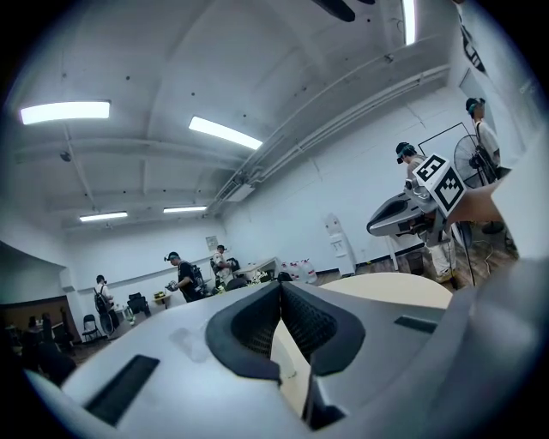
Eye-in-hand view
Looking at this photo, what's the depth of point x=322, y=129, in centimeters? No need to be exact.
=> About 196 cm.
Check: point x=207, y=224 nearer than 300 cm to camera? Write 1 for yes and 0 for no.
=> 0
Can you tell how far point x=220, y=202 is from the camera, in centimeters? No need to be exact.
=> It's roughly 388 cm from the lens.
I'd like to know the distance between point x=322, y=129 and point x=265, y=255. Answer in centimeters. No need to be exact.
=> I get 343 cm.
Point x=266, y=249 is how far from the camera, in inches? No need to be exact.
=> About 146 in.
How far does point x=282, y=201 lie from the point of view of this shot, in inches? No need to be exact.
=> Maybe 128 in.
